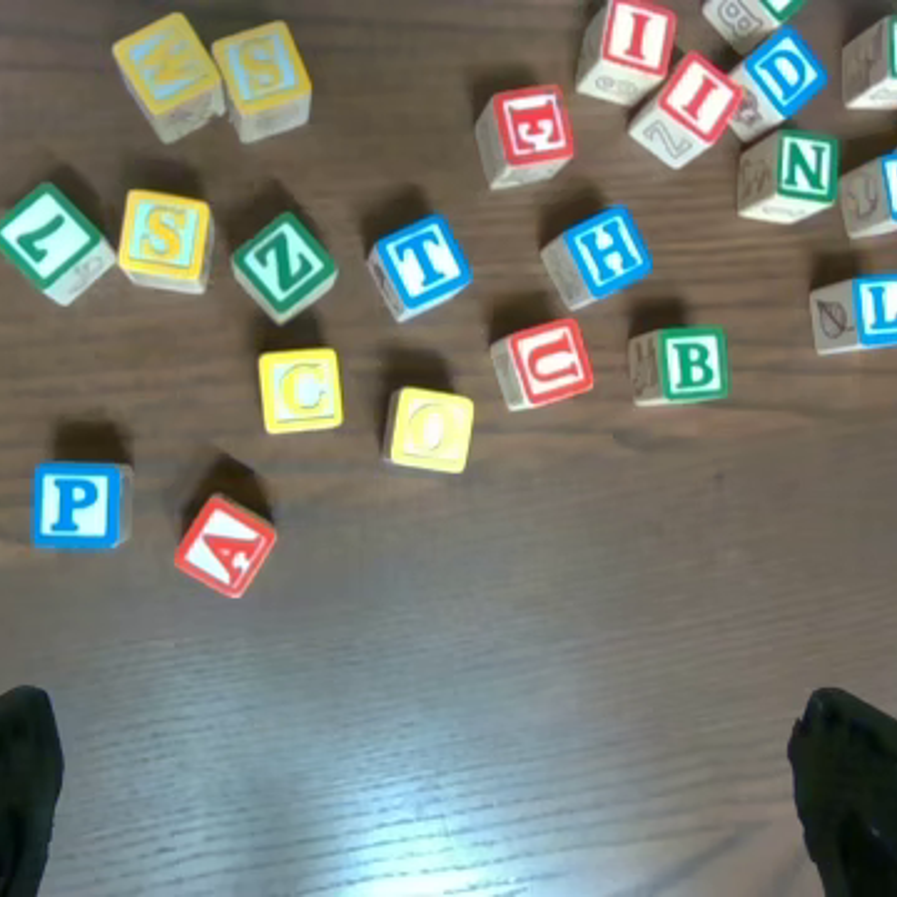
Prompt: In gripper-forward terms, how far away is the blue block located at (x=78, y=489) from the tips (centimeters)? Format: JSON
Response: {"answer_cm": 18.9}

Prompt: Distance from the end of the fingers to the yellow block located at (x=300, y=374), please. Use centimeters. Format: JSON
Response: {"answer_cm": 22.9}

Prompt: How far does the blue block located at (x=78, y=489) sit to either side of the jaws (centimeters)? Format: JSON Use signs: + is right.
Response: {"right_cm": -12.5}

